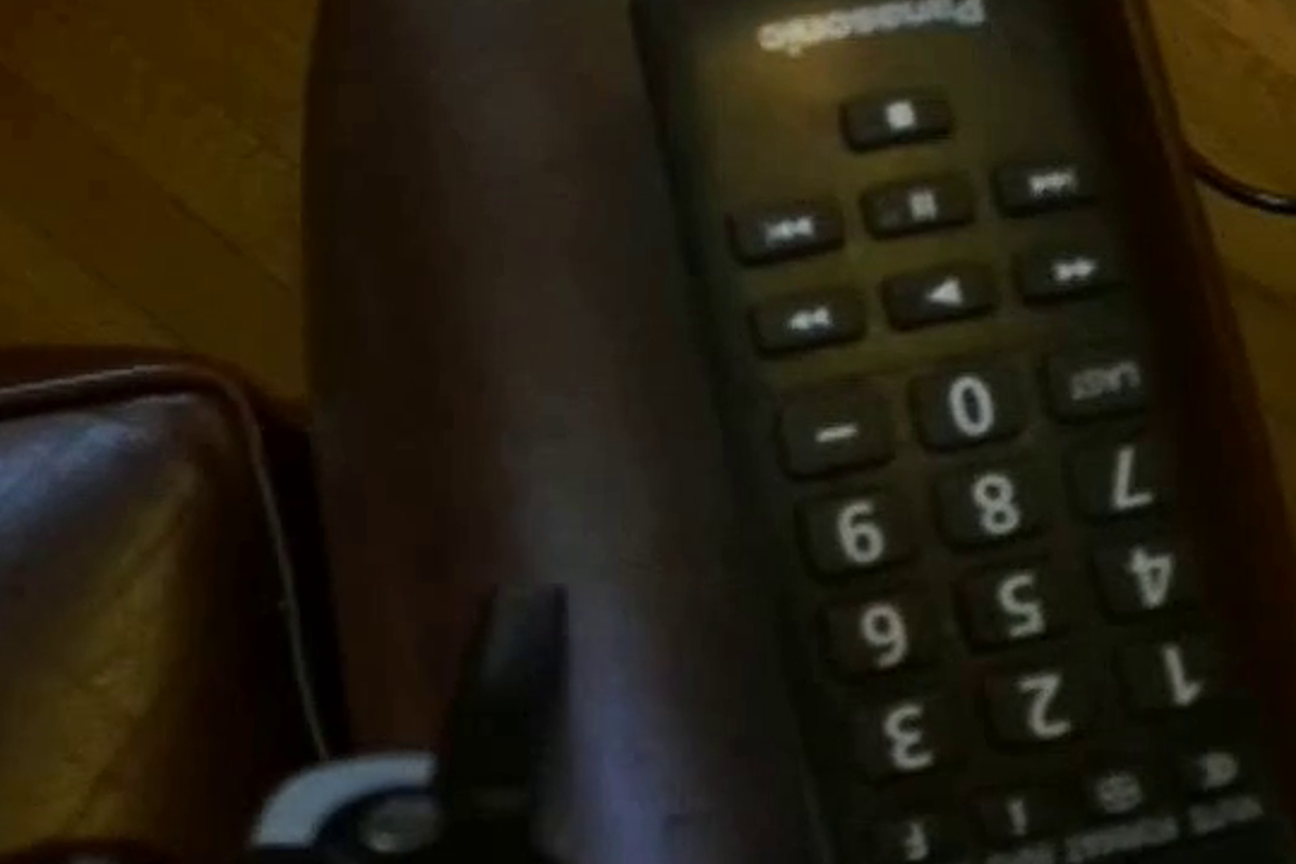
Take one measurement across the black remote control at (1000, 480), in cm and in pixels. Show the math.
Physical size ≈ 4.7 cm
Endpoints: (754, 532), (1177, 443)
Size in the image = √((1177 − 754)² + (532 − 443)²) = 432 px
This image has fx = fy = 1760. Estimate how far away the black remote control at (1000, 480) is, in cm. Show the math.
Depth = focal length × physical size ÷ size in the image = 1760 × 4.7 ÷ 432 = 19.1 cm
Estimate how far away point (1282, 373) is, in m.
0.927
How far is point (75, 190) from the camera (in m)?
0.868
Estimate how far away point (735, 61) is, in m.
0.200
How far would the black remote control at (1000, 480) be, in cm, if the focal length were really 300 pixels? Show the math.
Depth = focal length × physical size ÷ size in the image = 300 × 4.7 ÷ 432 = 3.3 cm
